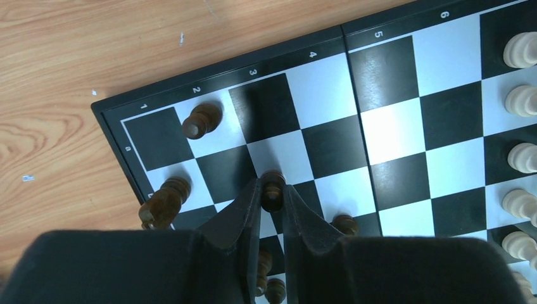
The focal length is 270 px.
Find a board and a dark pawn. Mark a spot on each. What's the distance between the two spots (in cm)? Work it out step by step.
Board: at (362, 107), depth: about 14.6 cm
Dark pawn: at (204, 120), depth: about 13.0 cm
Difference in the image plane: about 8.1 cm
Depth difference = 14.6 - 13.0 = 1.6 cm
Total distance = sqrt(difference in the image plane^2 + depth difference^2) = sqrt(8.1^2 + 1.6^2) = 8.3 cm
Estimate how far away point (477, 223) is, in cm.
16.8
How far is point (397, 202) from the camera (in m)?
0.17
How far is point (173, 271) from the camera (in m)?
0.03
